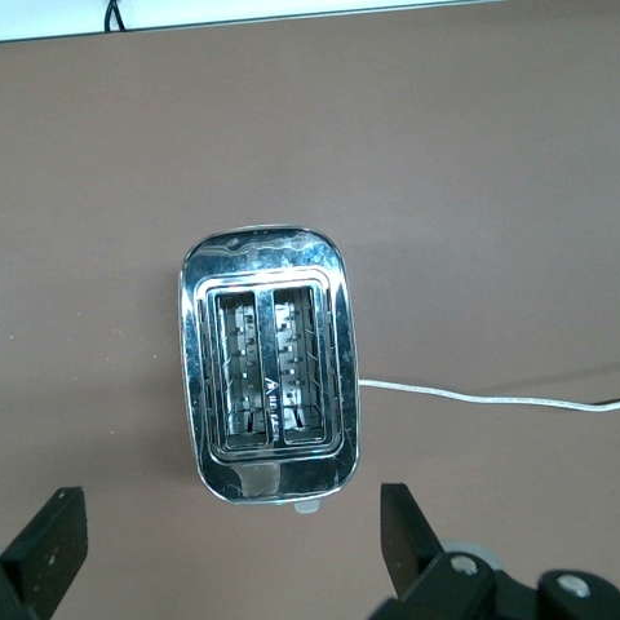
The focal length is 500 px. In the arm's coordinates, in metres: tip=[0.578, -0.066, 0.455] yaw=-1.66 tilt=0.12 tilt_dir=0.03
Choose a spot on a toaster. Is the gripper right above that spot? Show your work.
Toaster: at (266, 362)
Going straight down, the gripper lands at: (257, 374)
Offset right in the picture ≈ 0.010 m
Offset up in the picture ≈ 0.015 m
Picture right, in the arm's axes = (cos(yaw), sin(yaw)) = (cos(-1.66), sin(-1.66)) = (-0.089, -0.996)
Picture up, in the arm's axes = (-sin(yaw), cos(yaw)) = (0.996, -0.089)
Move = offset right * picture right + offset up * picture up = 0.010 * (-0.089, -0.996) + 0.015 * (0.996, -0.089) = (0.014, -0.011) m
Target = tip + move = (0.578, -0.066) + (0.014, -0.011) = (0.592, -0.077) m
Length of the move = sqrt(0.014^2 + (-0.011)^2) = 0.018 m
Lined up (within 0.02 m)? 0.018 < 0.02, so yes
